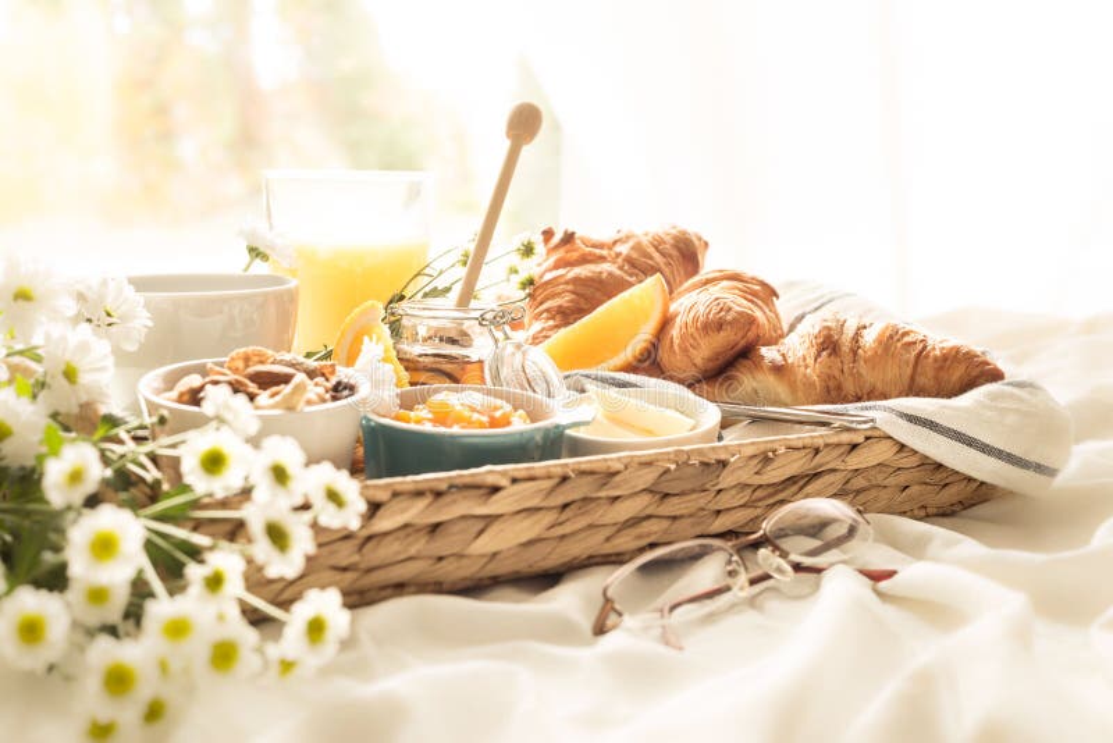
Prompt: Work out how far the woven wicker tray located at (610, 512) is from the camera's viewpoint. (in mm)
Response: Approximately 730 mm

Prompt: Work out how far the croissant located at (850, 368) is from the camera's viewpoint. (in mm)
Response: Approximately 900 mm

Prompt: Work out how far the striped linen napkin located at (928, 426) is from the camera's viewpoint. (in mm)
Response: Approximately 807 mm

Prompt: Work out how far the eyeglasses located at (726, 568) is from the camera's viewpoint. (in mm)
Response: Approximately 727 mm

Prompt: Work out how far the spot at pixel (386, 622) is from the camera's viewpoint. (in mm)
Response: Approximately 683 mm

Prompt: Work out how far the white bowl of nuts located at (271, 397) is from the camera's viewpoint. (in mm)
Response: Approximately 713 mm

